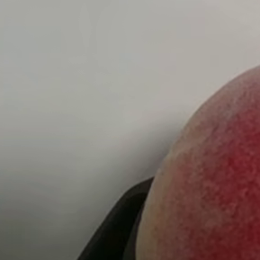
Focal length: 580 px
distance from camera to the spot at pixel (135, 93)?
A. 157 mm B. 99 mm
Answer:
A
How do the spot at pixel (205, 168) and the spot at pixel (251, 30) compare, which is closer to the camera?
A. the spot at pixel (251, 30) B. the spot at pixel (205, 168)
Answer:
B
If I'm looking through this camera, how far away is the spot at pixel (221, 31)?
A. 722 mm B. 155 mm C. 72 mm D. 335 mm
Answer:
B
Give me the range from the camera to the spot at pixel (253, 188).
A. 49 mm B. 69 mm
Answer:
B
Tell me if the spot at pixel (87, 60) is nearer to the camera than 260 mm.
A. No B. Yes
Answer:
B
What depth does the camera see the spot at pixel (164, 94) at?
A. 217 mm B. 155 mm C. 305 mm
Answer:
B
